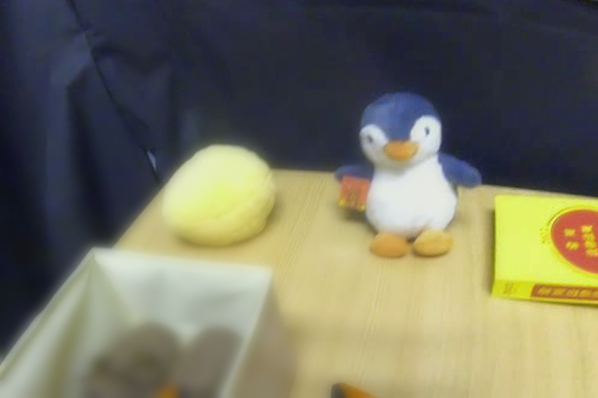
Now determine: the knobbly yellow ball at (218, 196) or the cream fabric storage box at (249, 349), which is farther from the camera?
the knobbly yellow ball
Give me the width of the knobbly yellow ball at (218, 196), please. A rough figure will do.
0.16 meters
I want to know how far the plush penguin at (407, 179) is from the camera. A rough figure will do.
0.47 meters
